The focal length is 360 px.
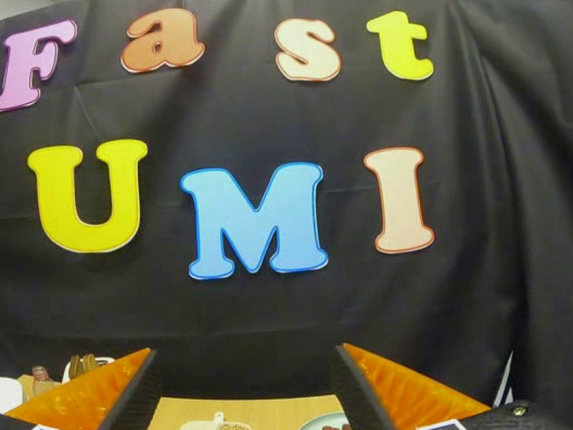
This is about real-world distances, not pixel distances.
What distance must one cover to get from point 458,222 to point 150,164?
2.769ft

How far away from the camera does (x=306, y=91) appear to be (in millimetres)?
881

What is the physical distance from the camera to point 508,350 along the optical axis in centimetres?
79.0

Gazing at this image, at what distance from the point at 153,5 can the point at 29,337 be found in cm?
116.5

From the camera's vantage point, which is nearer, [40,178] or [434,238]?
[40,178]

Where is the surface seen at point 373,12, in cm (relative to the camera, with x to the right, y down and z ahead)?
(31.1, -74.5, 94.7)

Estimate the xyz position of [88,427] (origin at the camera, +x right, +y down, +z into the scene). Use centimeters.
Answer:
(-5.6, 7.3, 7.3)

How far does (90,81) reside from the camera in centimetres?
77.2

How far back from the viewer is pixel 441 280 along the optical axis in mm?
885

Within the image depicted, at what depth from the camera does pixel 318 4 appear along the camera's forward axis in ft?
3.018

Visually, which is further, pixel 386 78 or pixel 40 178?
pixel 386 78

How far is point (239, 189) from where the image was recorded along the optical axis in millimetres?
843

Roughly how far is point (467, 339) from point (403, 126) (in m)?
0.703

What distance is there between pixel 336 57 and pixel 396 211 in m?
0.518

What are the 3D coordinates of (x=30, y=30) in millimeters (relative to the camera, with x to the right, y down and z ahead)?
(-781, -665, 729)

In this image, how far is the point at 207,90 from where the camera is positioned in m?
0.838

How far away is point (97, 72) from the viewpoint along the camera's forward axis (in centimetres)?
77.5

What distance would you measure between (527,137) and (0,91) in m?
1.528

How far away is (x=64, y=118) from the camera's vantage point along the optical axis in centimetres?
75.7

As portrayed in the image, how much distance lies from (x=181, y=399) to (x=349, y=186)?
2.452ft
